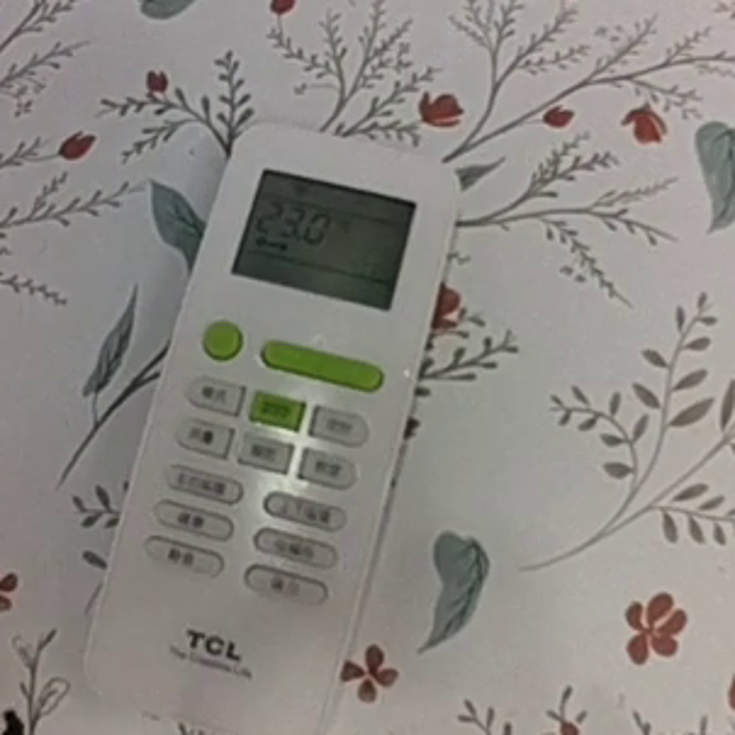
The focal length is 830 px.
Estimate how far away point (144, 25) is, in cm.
21.7
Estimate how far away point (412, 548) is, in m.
0.187
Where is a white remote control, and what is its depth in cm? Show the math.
Location: (244, 551)
Edges: (199, 723), (352, 142)
Apparent size = √((352 - 199)² + (723 - 142)²) = 601 px
Physical size ≈ 13.6 cm
Distance = focal length × physical size / apparent size = 830 × 13.6 / 601 = 18.8 cm
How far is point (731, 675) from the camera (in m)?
0.179
